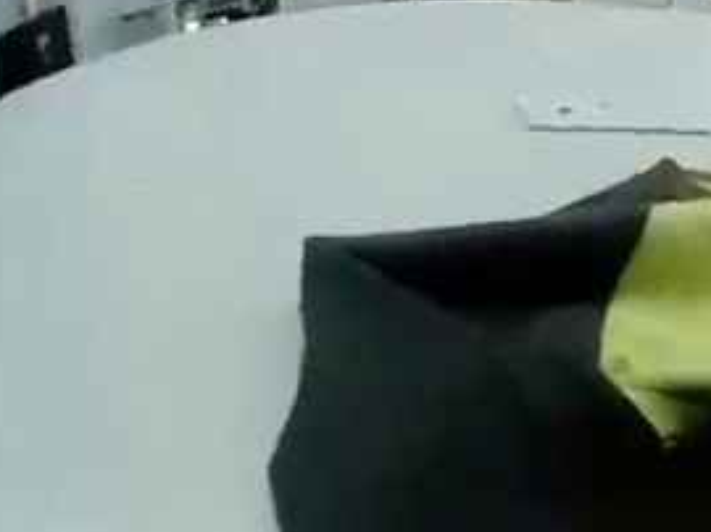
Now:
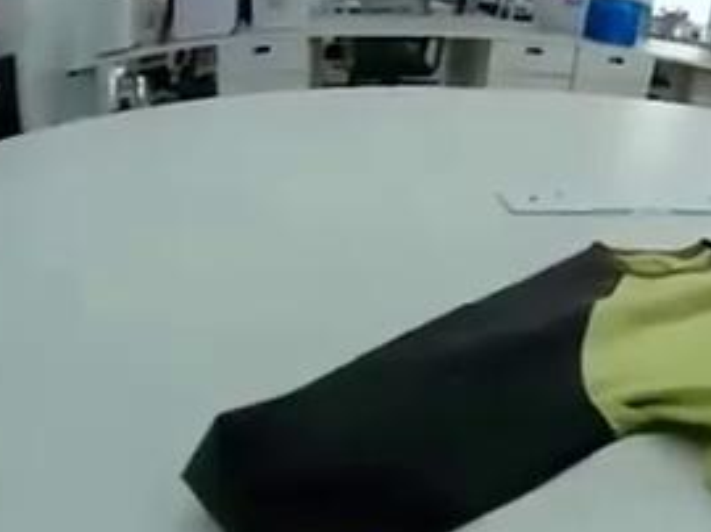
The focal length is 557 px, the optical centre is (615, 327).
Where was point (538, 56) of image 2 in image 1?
out of view
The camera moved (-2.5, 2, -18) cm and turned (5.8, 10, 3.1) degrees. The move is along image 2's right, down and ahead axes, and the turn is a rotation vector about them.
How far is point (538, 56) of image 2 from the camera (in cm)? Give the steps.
Match in image 1: out of view, so can't triangulate
Depth by eye ≈ 225.6 cm
